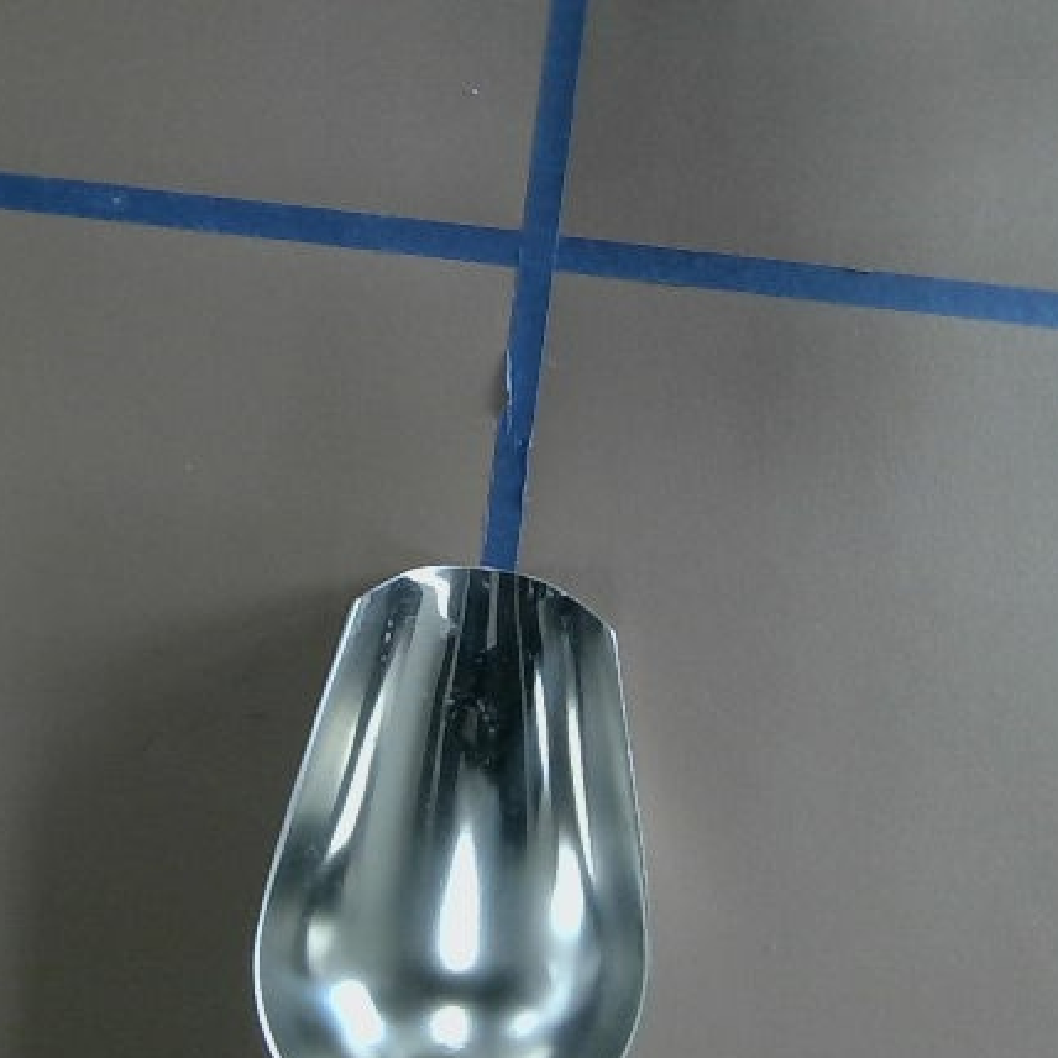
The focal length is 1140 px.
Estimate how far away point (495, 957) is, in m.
0.292
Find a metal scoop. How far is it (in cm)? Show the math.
Position in the image: (451, 933)
Edge pixels: (270, 876), (641, 876)
Apparent span = 641 - 270 = 371 px
Real span: about 9.5 cm
Distance = focal length * real span / apparent span = 1140 * 9.5 / 371 = 29.2 cm
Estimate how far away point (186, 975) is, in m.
0.322
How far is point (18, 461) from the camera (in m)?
0.321
